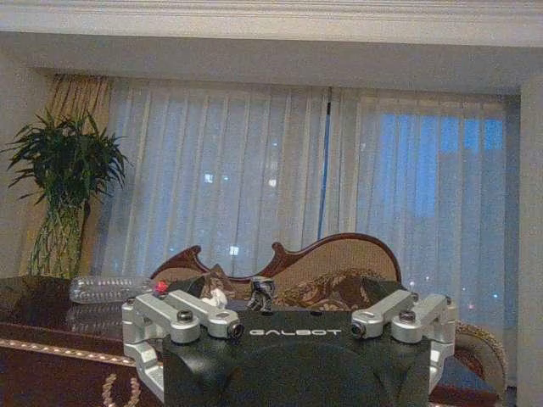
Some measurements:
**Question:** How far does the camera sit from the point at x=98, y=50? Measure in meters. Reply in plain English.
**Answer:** The camera is separated from the point at x=98, y=50 by 2.53 m.

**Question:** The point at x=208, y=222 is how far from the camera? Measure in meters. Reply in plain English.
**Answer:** Seen from the camera, the point at x=208, y=222 lies at a depth of 3.01 m.

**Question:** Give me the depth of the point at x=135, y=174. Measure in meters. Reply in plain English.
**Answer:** The camera sees the point at x=135, y=174 at a depth of 3.11 m.

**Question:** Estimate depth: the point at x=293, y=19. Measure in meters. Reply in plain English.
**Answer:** Seen from the camera, the point at x=293, y=19 lies at a depth of 2.14 m.

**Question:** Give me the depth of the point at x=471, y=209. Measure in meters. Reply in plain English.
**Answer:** The distance between the lens and the point at x=471, y=209 is 2.76 m.

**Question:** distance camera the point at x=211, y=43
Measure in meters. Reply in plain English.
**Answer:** From the viewpoint of this photo, the point at x=211, y=43 is 2.27 m away.

